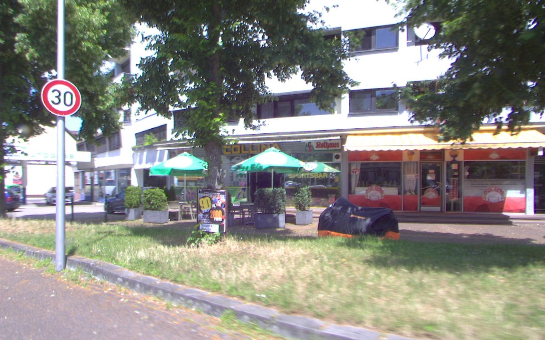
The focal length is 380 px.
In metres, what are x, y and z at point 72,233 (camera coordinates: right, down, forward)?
(-5.29, 1.61, 9.72)

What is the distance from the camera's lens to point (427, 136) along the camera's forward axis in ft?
49.1

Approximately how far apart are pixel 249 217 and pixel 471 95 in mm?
12442

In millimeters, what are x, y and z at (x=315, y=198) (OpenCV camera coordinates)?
(1974, 1266, 17703)

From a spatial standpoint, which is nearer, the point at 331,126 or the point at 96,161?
the point at 331,126

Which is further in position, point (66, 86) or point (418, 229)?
point (418, 229)

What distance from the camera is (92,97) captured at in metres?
14.2

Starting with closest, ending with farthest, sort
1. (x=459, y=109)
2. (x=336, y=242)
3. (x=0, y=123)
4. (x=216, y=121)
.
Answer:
1. (x=459, y=109)
2. (x=216, y=121)
3. (x=336, y=242)
4. (x=0, y=123)

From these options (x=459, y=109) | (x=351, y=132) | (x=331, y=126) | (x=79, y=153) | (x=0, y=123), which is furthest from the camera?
(x=79, y=153)

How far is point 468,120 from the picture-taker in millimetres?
5875

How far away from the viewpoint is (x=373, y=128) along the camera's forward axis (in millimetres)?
15773

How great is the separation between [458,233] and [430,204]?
4.63 m

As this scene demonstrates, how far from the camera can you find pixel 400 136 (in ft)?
51.1

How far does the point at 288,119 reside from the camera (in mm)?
18199

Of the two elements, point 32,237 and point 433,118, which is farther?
point 32,237

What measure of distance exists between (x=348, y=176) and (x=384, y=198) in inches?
70.2

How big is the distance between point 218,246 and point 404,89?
4355 millimetres

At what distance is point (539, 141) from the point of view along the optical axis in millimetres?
13075

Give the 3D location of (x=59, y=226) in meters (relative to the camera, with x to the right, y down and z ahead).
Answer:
(-6.70, 1.71, 11.57)

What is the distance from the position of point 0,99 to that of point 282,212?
1028cm

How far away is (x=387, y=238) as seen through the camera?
8.96 m

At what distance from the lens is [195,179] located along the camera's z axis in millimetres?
20908

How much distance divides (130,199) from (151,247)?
8985 millimetres
